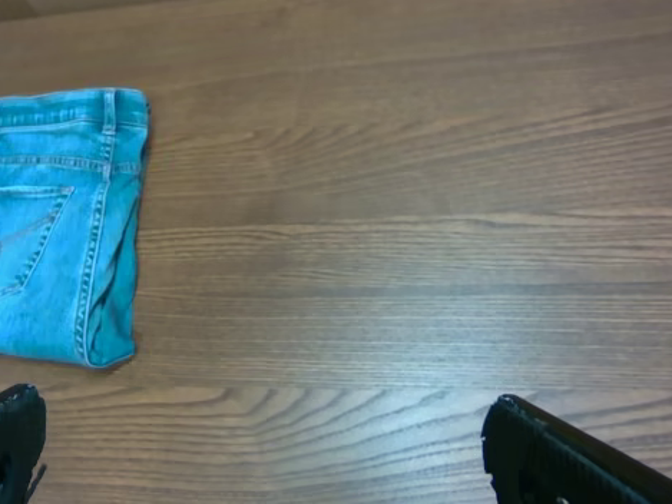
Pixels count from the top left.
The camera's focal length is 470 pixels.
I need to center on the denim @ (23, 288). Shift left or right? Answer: Left.
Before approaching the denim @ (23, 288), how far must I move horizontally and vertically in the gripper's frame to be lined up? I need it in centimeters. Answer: 23.4cm to the left / 15.8cm down.
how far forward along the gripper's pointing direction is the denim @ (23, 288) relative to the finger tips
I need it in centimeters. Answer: 30.9cm.
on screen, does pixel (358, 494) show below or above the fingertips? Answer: Below.
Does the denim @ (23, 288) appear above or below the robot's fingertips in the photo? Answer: Above.
